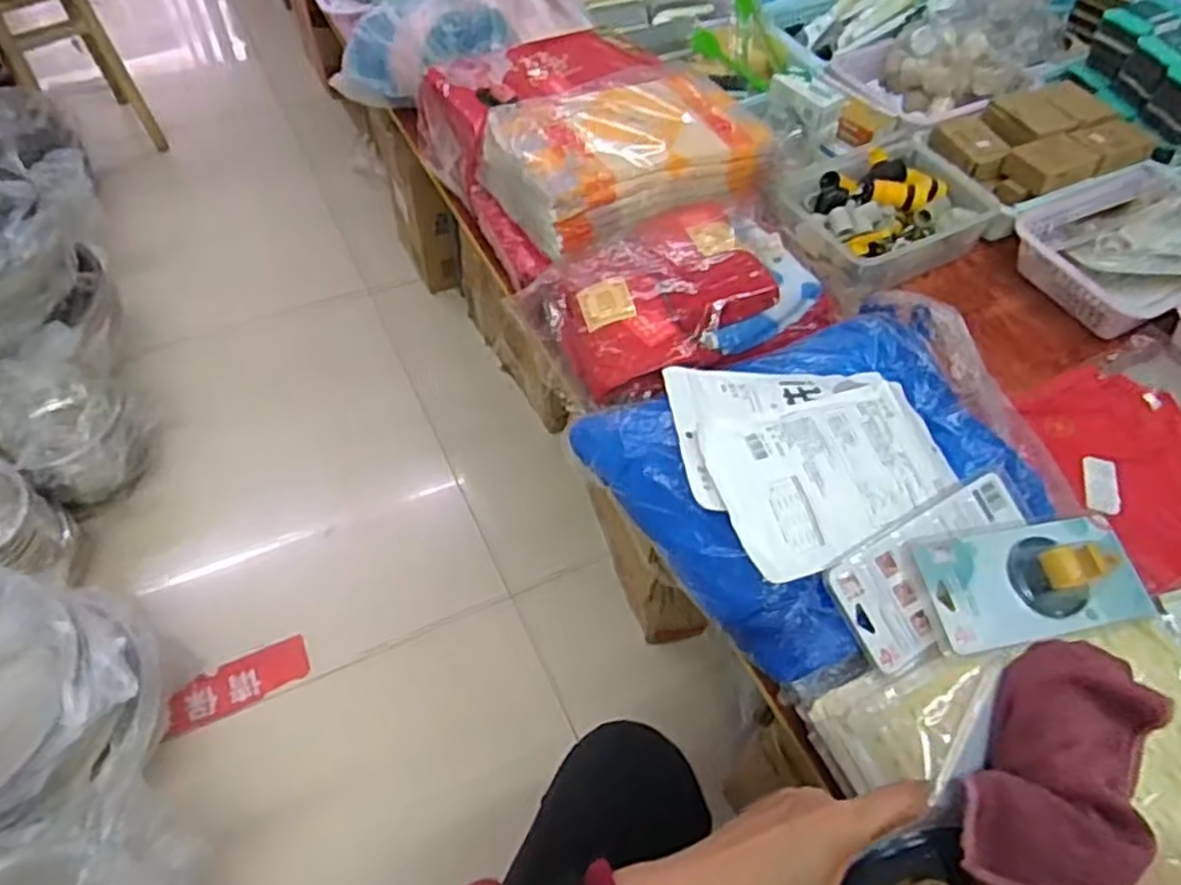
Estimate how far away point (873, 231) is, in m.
1.077
